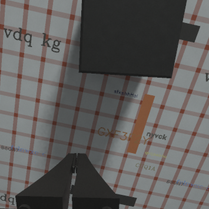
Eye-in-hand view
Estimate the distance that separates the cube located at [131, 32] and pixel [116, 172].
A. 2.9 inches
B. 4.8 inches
B.

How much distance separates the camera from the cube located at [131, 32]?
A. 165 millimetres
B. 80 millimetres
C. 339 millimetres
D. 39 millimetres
B.

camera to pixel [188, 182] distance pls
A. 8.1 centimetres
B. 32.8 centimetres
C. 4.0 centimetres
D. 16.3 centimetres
D.

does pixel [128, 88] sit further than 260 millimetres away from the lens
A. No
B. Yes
A.

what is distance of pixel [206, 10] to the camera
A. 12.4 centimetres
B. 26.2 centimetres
A.

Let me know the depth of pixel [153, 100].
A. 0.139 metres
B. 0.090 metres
A.

